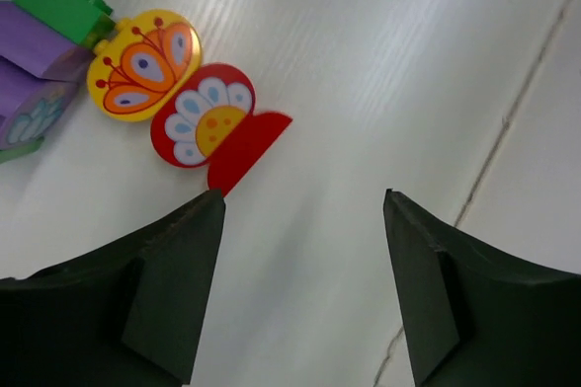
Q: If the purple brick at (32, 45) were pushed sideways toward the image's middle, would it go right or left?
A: Right.
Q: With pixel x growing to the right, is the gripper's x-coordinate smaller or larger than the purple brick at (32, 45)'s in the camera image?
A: Larger.
